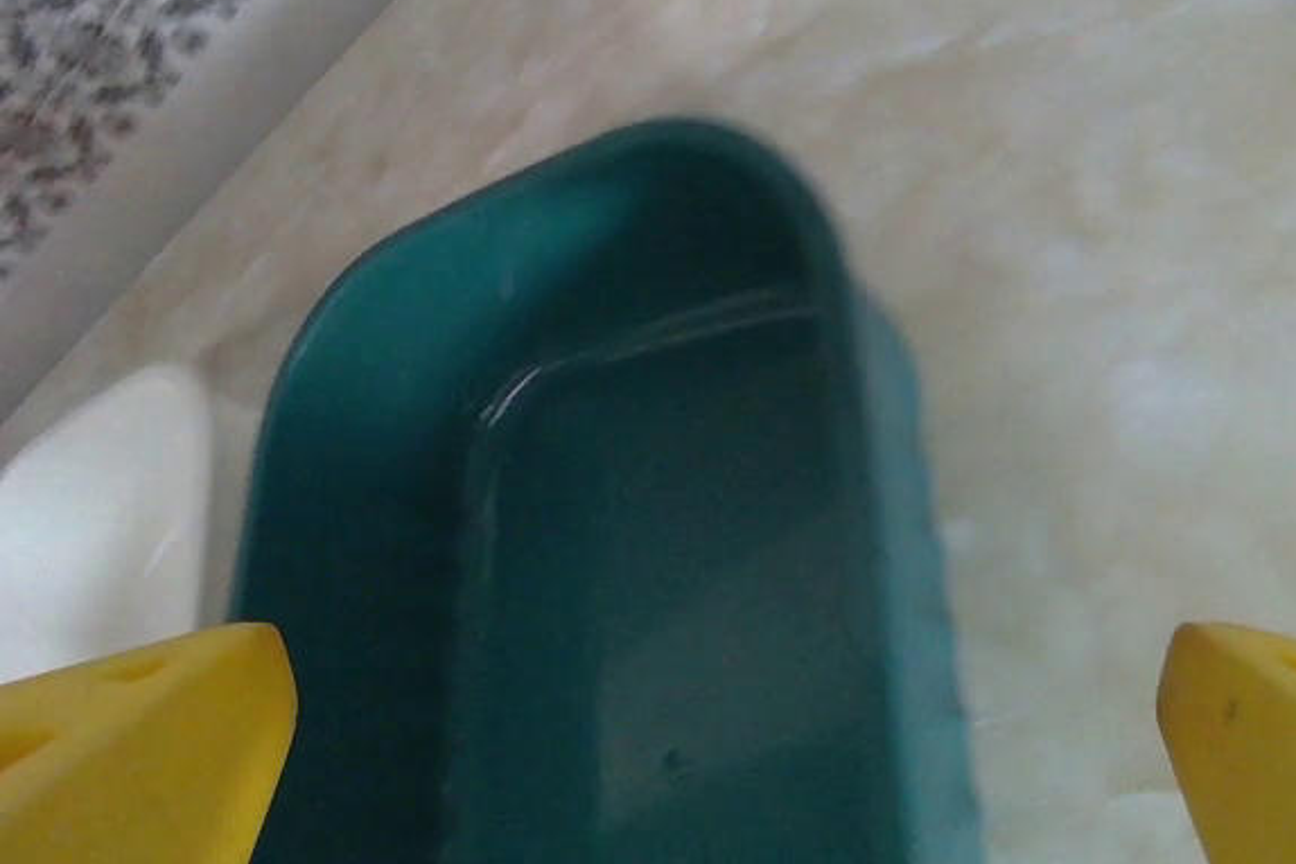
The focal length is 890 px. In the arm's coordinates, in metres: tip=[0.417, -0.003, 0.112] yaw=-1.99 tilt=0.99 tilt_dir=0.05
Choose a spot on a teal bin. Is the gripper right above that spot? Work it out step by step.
Teal bin: pixel (590, 556)
Going straight down, the gripper lands at: (878, 676)
Error right in the picture ≈ -0.106 m
Error up in the picture ≈ 0.032 m
Picture right, in the arm's axes = (cos(yaw), sin(yaw)) = (cos(-1.99), sin(-1.99)) = (-0.407, -0.913)
Picture up, in the arm's axes = (-sin(yaw), cos(yaw)) = (0.913, -0.407)
Move = error right * picture right + error up * picture up = -0.106 * (-0.407, -0.913) + 0.032 * (0.913, -0.407) = (0.072, 0.084) m
New position = tip + move = (0.417, -0.003) + (0.072, 0.084) = (0.489, 0.081) m
Length of the move = sqrt(0.072^2 + 0.084^2) = 0.111 m
Lined up (within 0.02 m)? 0.111 >= 0.02, so no
